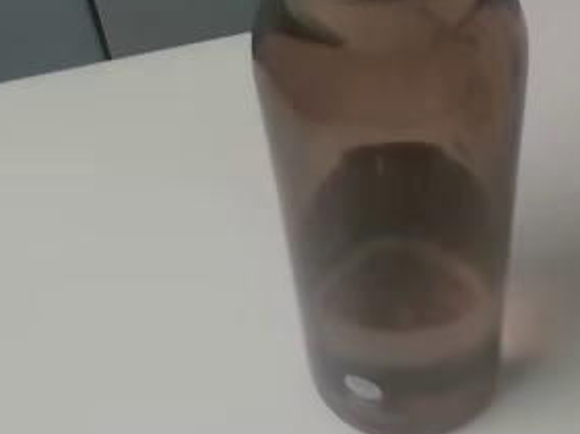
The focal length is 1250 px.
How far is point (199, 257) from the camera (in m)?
0.44
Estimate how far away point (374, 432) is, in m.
0.39
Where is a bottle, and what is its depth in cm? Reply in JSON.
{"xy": [389, 23], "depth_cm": 26.4}
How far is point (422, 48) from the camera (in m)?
0.27
